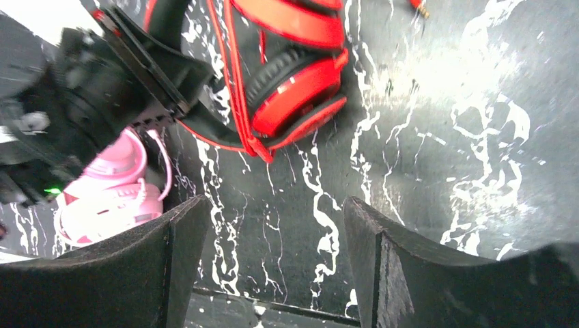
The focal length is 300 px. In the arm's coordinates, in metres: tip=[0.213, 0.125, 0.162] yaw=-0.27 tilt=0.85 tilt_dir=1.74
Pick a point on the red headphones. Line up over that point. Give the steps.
Red headphones: at (290, 99)
Where the gripper would land: (348, 166)
Offset right in the image ≈ -0.025 m
Offset up in the image ≈ 0.059 m
Image right, in the arm's axes = (cos(yaw), sin(yaw)) = (cos(-0.27), sin(-0.27)) = (0.964, -0.267)
Image up, in the arm's axes = (-sin(yaw), cos(yaw)) = (0.267, 0.964)
Move = offset right × image right + offset up × image up = -0.025 × (0.964, -0.267) + 0.059 × (0.267, 0.964) = (-0.008, 0.064) m
Target = tip + move = (0.213, 0.125) + (-0.008, 0.064) = (0.205, 0.189) m
Length of the move = √((-0.008)² + 0.064²) = 0.064 m
Lined up to begin with (within 0.02 m)? 0.064 ≥ 0.02, so no
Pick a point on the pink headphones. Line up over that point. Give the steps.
Pink headphones: at (109, 201)
Where the gripper would land: (348, 166)
Offset right in the image ≈ -0.233 m
Offset up in the image ≈ -0.040 m
Image right, in the arm's axes = (cos(yaw), sin(yaw)) = (cos(-0.27), sin(-0.27)) = (0.964, -0.267)
Image up, in the arm's axes = (-sin(yaw), cos(yaw)) = (0.267, 0.964)
Move = offset right × image right + offset up × image up = -0.233 × (0.964, -0.267) + (-0.040) × (0.267, 0.964) = (-0.235, 0.024) m
Target = tip + move = (0.213, 0.125) + (-0.235, 0.024) = (-0.022, 0.149) m
Length of the move = √((-0.235)² + 0.024²) = 0.236 m
Lined up to begin with (within 0.02 m)? 0.236 ≥ 0.02, so no
